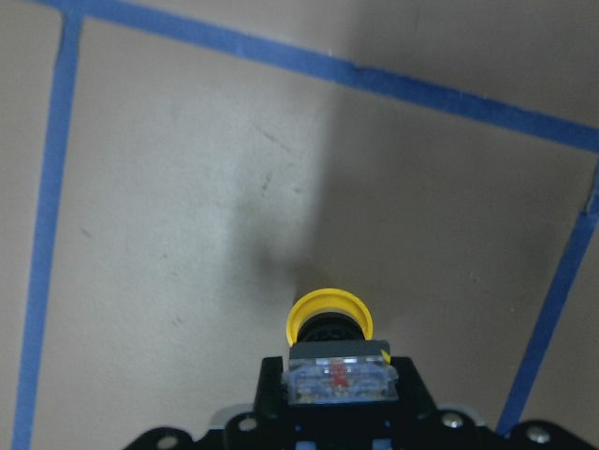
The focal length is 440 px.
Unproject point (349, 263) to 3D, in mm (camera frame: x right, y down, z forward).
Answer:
(20, 19, 209)

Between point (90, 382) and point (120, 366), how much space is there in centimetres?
1.9

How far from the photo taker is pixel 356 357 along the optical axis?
14.5 cm

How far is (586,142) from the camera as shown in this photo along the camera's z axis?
0.194 meters

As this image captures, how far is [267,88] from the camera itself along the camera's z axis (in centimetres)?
18.9

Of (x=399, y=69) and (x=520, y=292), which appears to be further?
(x=520, y=292)

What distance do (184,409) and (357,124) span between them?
0.168m

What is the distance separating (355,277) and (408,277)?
0.083 feet

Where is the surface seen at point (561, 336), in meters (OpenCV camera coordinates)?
(0.126, 0.055, 0.216)

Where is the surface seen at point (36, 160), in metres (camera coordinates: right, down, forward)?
(-0.121, -0.028, 0.195)

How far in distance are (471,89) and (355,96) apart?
5.0cm

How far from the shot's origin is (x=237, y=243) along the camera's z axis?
206mm

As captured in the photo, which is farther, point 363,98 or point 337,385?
point 363,98

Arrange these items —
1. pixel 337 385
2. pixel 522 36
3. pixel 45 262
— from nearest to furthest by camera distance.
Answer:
pixel 337 385, pixel 522 36, pixel 45 262

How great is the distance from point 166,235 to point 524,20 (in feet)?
0.596

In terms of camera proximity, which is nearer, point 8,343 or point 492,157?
point 492,157

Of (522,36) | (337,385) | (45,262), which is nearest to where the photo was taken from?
(337,385)

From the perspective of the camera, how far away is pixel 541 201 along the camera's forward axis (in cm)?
19.9

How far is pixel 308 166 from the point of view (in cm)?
19.6

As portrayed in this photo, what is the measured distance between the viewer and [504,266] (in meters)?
0.206

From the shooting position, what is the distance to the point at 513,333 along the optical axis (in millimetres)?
215

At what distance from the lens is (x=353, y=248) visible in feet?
0.678

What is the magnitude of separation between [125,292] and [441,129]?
6.50 inches
